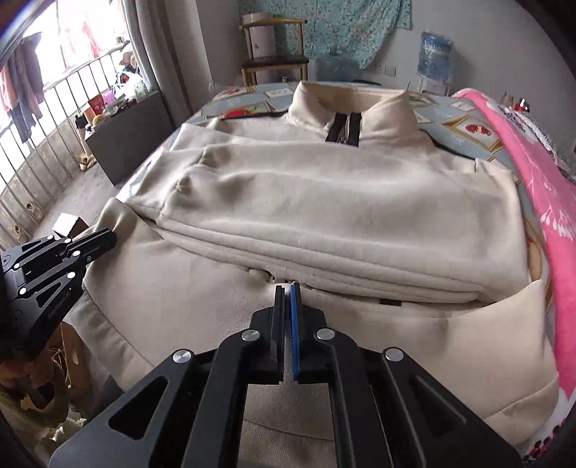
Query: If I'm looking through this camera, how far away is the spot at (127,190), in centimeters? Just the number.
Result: 25.9
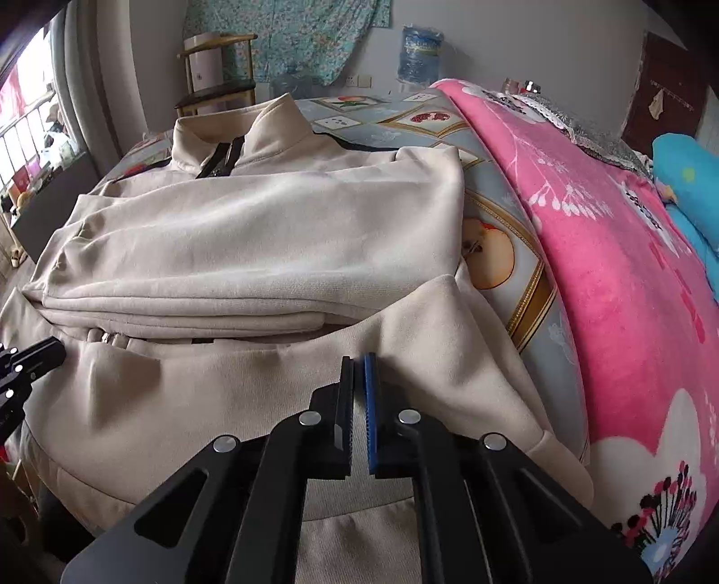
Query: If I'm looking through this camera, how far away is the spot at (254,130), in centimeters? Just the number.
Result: 26.1
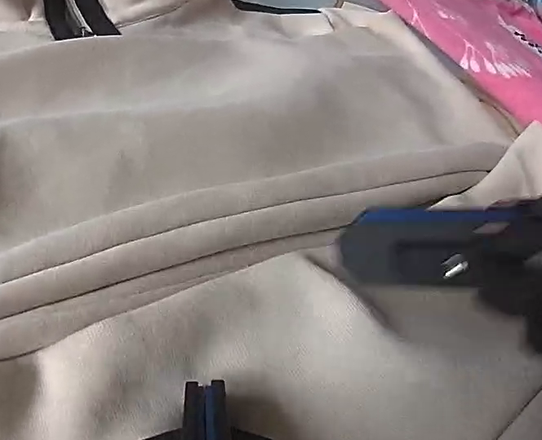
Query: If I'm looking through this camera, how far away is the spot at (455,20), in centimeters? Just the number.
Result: 51.6
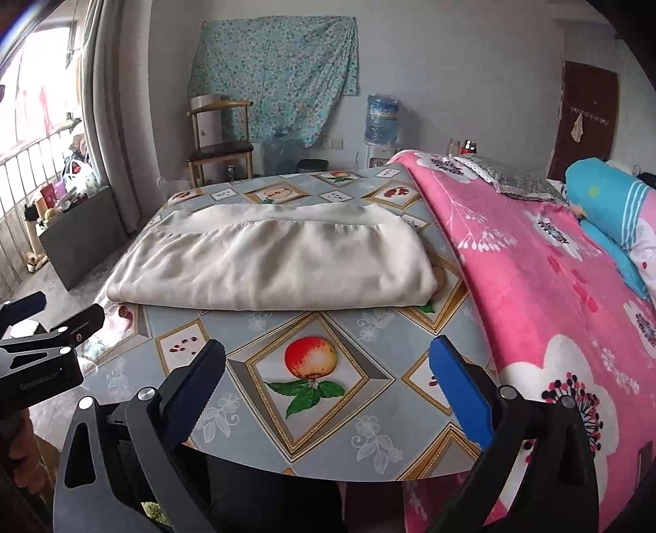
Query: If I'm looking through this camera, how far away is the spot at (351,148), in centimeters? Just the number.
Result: 193.8
